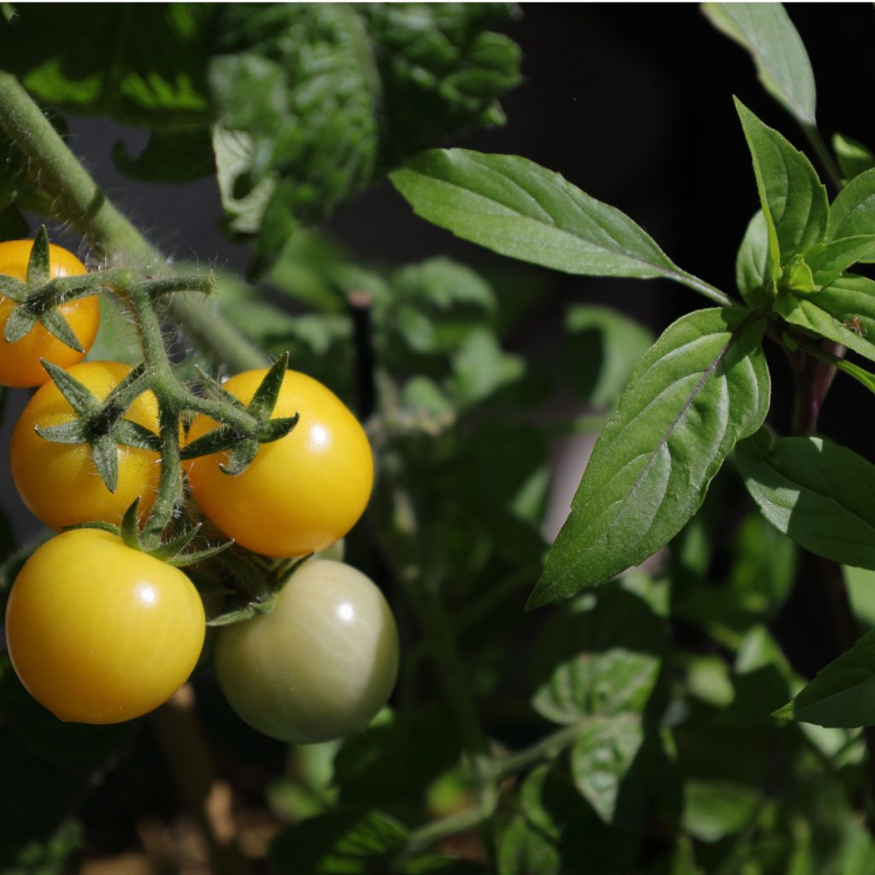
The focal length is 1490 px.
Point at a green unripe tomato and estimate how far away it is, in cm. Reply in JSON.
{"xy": [312, 657], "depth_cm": 22.5}
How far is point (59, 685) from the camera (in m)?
0.198
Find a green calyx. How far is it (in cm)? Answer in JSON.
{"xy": [161, 549], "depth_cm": 20.4}
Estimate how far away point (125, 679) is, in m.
0.198
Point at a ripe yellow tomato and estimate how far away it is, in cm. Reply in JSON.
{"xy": [290, 473], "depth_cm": 20.8}
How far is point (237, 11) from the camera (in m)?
0.199
